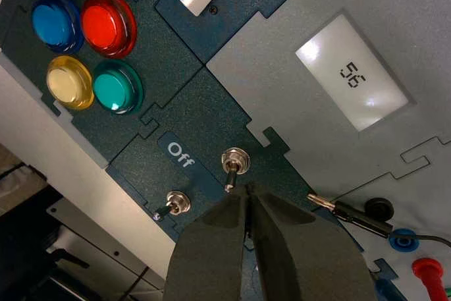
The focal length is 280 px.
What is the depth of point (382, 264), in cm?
16.9
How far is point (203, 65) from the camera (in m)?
0.15
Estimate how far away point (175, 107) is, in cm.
16.5
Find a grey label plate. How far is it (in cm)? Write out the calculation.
Location: (351, 72)
Edges: (318, 32), (383, 117)
Size in pixels = sqrt((383 - 318)**2 + (117 - 32)**2) = 107 px
Physical size ~ 5.2 cm
Depth = focal length * physical size / size in pixels = 280 * 5.2 / 107 = 13.6 cm
